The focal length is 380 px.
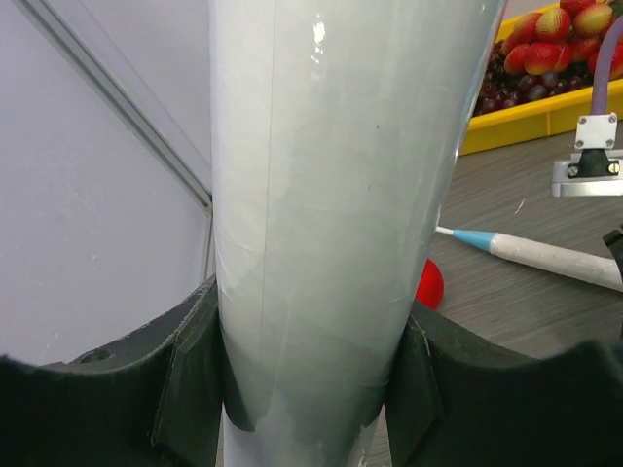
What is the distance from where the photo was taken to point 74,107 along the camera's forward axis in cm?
55.9

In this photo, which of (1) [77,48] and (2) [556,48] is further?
(1) [77,48]

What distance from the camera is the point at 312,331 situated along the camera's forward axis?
86 mm

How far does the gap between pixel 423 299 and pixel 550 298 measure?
4.78 inches

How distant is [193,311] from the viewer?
10.1 centimetres

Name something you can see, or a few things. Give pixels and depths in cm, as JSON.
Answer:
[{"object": "white tube", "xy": [331, 195], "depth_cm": 6.9}, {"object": "red ball", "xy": [429, 283], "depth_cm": 37.8}, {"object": "yellow fruit tray", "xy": [526, 122], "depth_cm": 47.7}]

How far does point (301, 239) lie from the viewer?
0.246 ft

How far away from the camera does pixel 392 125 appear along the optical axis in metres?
0.064

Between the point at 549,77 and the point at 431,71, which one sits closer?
the point at 431,71

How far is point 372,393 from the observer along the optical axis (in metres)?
0.102

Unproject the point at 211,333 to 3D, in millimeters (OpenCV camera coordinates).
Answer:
(-27, 26, 101)

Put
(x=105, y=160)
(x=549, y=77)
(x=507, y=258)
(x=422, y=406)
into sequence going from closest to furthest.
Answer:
(x=422, y=406), (x=507, y=258), (x=549, y=77), (x=105, y=160)

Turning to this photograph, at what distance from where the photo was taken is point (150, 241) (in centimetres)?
60.3

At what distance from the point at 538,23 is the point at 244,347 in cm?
54.8

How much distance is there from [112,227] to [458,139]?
1.839 feet

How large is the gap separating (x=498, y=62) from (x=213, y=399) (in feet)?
2.009

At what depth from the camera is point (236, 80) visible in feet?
0.225

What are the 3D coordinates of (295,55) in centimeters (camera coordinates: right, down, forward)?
(-0.3, -2.9, 6.1)
